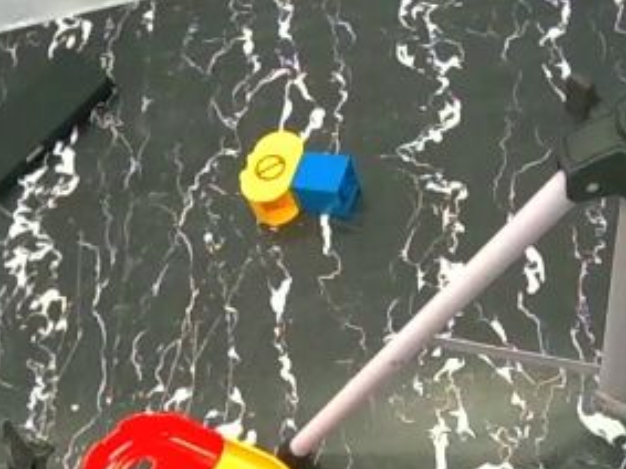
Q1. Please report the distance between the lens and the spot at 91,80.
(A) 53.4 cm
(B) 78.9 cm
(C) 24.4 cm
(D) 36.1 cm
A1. (B) 78.9 cm

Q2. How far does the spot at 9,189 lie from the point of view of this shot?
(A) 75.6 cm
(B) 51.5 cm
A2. (A) 75.6 cm

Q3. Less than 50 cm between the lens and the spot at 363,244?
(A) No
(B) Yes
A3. (A) No

